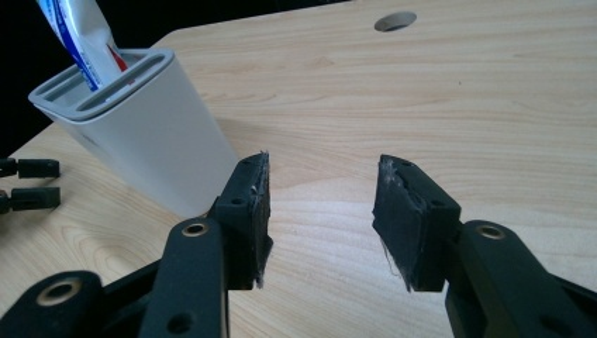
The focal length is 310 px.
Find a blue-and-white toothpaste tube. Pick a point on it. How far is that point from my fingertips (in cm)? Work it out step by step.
Where the fingertips would meet: at (322, 186), depth ≈ 11.2 cm
Blue-and-white toothpaste tube: at (75, 17), depth ≈ 21.4 cm
Ahead = object depth - fingertip depth = 21.4 - 11.2 = 10.2 cm
Right of the fingertips ≈ -16.6 cm
Down from the fingertips ≈ -11.3 cm
Distance = √(ahead² + right² + down²) = √(10.2² + (-16.6)² + (-11.3)²) = 22.5 cm
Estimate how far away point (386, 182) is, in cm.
9.5
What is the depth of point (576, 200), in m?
0.162
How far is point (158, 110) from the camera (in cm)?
19.4
